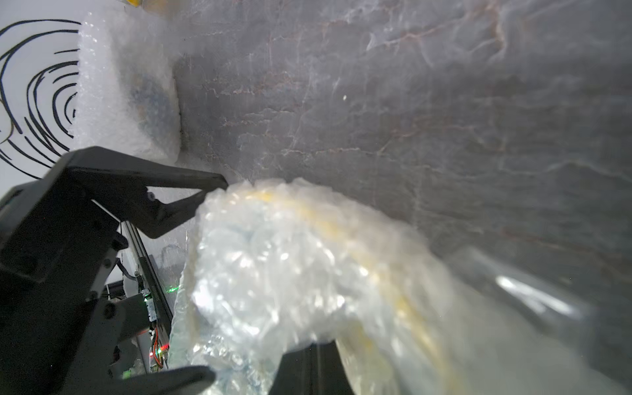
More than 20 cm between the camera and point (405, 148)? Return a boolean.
false
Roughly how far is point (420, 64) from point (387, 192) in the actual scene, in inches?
1.9 in
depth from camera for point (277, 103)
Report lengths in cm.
14.2 cm
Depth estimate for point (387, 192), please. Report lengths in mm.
99 mm
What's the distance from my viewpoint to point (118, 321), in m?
0.119 m
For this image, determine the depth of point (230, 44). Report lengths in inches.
6.7 in
